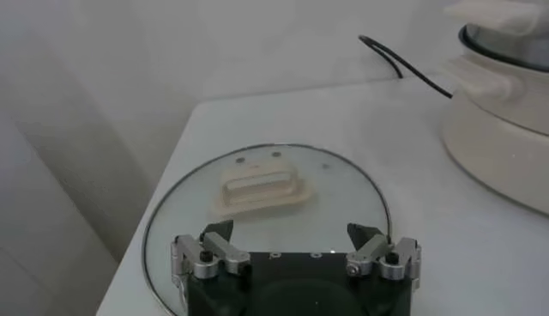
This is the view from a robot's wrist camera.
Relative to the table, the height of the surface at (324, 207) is zero inches.
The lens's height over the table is ten inches.
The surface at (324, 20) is five inches above the table.
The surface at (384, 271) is five inches above the table.
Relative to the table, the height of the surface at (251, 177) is two inches.
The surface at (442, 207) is zero inches above the table.
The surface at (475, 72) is five inches above the table.
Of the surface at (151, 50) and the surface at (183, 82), the surface at (151, 50) is higher.
